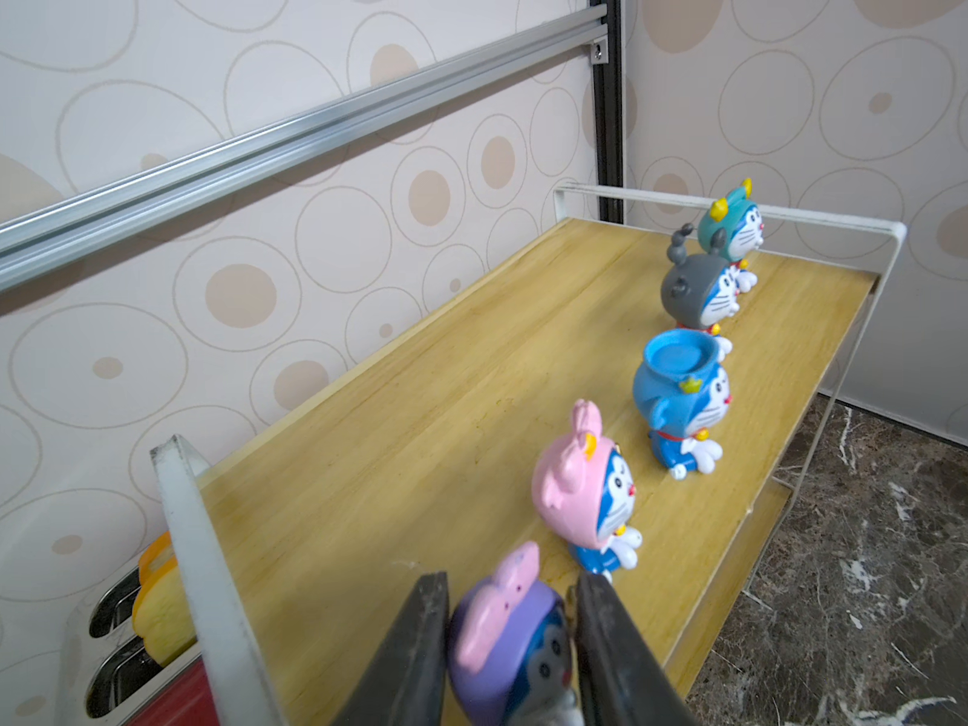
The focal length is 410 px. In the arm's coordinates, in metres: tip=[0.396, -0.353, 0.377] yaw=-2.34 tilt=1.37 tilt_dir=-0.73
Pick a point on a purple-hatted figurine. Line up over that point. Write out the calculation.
Purple-hatted figurine: pixel (513, 648)
Spot straight below the gripper: (511, 592)
Error right in the picture ≈ 0.003 m
Error up in the picture ≈ -0.014 m
Picture right, in the arm's axes = (cos(yaw), sin(yaw)) = (cos(-2.34), sin(-2.34)) = (-0.696, -0.718)
Picture up, in the arm's axes = (-sin(yaw), cos(yaw)) = (0.718, -0.696)
Move = error right · picture right + error up · picture up = 0.003 · (-0.696, -0.718) + (-0.014) · (0.718, -0.696) = (-0.012, 0.008) m
Goal = tip + move = (0.396, -0.353) + (-0.012, 0.008) = (0.384, -0.345) m
Distance to move = √((-0.012)² + 0.008²) = 0.014 m
Lined up already (within 0.02 m)? 0.014 < 0.02, so yes
